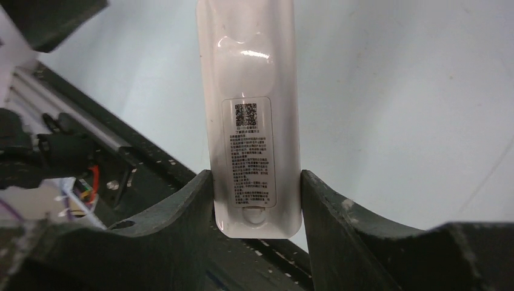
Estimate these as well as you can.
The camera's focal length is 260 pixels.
Query: For a two-finger grasp, how wide is the small printed white label?
Result: 2.3 cm
